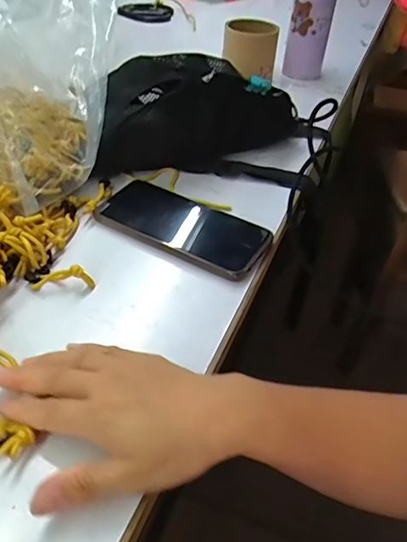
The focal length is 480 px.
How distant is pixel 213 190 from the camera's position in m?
0.52

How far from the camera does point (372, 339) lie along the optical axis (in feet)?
4.66

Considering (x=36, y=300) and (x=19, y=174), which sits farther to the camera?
(x=19, y=174)

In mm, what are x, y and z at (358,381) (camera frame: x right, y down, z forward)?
(482, 345, 1497)

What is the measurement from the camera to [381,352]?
4.719 ft

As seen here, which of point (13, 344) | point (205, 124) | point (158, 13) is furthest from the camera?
point (158, 13)

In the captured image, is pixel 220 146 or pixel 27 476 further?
pixel 220 146

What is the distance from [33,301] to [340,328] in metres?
1.19

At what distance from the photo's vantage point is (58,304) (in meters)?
0.38

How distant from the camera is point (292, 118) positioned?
0.57 m

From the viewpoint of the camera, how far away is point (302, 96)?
0.74 metres

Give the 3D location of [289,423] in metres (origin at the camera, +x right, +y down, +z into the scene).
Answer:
(0.049, 0.087, 0.274)

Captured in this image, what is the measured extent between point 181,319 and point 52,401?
4.78 inches

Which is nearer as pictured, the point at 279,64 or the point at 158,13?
the point at 279,64

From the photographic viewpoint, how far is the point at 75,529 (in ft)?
0.84

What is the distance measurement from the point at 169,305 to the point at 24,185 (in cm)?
17.5

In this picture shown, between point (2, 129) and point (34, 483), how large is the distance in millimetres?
314

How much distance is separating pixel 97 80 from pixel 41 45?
206 millimetres

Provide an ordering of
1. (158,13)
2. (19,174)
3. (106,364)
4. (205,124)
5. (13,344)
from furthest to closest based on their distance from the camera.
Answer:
1. (158,13)
2. (205,124)
3. (19,174)
4. (13,344)
5. (106,364)

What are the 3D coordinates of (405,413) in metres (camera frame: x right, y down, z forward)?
(0.138, 0.098, 0.329)

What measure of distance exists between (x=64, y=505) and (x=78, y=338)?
0.14 metres

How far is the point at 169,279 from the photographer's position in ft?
1.33

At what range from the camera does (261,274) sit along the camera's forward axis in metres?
0.42
